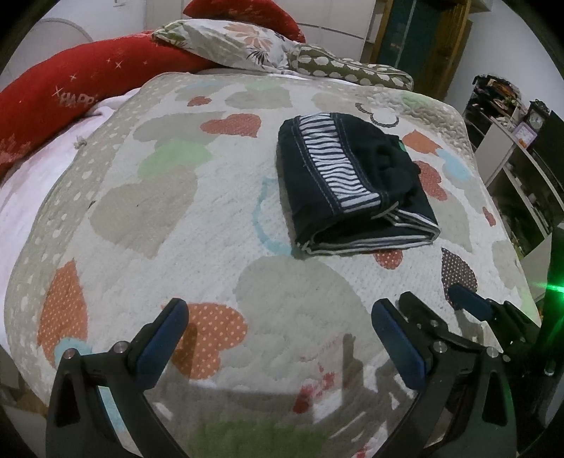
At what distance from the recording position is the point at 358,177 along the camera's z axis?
0.172 metres

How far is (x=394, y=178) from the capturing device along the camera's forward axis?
0.542 ft

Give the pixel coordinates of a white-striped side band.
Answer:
(352, 183)

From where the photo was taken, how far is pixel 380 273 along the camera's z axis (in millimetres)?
173

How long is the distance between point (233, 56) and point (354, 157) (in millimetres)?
545

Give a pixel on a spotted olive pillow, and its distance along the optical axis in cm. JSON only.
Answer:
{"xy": [349, 69], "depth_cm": 48.9}

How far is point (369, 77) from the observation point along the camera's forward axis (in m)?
0.496

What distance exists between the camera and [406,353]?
0.068 m

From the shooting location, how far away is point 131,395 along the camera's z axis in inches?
1.68

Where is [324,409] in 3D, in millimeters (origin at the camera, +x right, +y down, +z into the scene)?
(29, 115, 108)

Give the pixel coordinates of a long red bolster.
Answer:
(77, 87)

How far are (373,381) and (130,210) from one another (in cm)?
25.9

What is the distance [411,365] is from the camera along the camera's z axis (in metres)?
0.063

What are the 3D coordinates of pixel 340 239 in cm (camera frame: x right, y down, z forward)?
(4.8, 0.2, 17.0)

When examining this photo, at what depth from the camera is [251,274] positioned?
15.9 cm

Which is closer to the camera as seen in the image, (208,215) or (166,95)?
(208,215)

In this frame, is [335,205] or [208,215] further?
[208,215]

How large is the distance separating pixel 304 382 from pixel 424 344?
86mm

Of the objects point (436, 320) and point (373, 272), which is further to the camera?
point (373, 272)

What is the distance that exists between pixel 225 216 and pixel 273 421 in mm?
167
